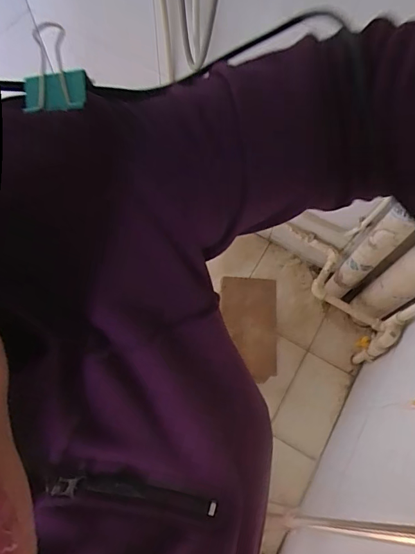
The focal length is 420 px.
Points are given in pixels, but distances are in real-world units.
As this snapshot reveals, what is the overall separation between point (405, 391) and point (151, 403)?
50.38 inches

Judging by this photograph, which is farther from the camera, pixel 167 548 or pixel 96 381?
pixel 167 548

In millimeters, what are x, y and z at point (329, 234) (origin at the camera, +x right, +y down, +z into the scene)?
(397, -138, 1357)

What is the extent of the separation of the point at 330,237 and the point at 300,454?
0.706 meters

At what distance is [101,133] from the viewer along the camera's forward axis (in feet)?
0.655

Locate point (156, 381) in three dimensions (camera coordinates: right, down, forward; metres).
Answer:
(-0.029, 0.059, 0.236)

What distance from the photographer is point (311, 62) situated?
0.227 meters

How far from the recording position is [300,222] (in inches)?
53.82

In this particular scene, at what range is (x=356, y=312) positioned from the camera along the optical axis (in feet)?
4.325

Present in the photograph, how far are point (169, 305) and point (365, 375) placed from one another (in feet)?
4.303

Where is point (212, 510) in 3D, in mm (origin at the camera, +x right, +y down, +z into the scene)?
(3, 149, 268)

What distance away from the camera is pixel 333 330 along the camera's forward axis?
4.945ft

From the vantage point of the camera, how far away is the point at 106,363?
0.210m

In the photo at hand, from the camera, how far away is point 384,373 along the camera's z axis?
1351 millimetres

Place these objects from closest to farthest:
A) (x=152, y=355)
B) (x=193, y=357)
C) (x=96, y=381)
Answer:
(x=96, y=381), (x=152, y=355), (x=193, y=357)

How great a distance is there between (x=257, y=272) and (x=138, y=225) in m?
1.442

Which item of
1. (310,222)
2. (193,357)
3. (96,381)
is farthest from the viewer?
(310,222)

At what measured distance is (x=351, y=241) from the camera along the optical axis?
134.4 cm

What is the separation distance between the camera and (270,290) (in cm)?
128.7

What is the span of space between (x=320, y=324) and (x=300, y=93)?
1.374 m

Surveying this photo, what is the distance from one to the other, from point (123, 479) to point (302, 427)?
1.273m

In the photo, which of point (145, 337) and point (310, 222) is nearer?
point (145, 337)
